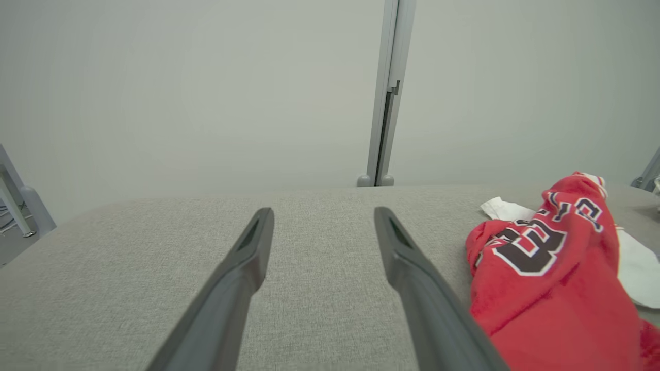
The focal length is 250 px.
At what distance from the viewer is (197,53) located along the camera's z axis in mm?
558

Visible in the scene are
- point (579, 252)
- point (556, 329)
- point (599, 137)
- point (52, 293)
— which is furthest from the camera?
point (599, 137)

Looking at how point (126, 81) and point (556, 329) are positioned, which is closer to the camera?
point (556, 329)

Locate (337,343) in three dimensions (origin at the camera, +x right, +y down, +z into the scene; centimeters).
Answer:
(0.5, 10.9, 18.5)

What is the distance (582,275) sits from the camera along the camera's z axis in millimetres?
184

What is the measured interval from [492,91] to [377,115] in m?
0.318

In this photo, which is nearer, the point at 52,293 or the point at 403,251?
the point at 403,251

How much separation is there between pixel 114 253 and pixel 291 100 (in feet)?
1.625

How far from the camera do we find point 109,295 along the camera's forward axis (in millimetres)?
220

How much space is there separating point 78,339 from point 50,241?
20.2cm

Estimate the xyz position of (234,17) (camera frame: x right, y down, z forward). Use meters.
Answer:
(-0.210, -0.393, 0.534)

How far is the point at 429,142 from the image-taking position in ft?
2.381

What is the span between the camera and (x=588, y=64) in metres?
0.655

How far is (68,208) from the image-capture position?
0.699 meters

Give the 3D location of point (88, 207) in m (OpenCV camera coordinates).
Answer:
(-0.702, 0.029, 0.701)

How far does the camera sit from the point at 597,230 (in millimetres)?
196

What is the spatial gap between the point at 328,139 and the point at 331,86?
0.447 feet

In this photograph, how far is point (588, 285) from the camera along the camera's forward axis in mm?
178

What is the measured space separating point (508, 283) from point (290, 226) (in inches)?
8.87

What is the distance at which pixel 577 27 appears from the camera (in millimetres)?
606

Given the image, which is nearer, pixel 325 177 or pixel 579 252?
pixel 579 252

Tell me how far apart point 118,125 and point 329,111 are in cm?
53.0

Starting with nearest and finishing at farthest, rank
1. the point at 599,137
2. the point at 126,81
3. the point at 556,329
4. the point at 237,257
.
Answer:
1. the point at 237,257
2. the point at 556,329
3. the point at 126,81
4. the point at 599,137
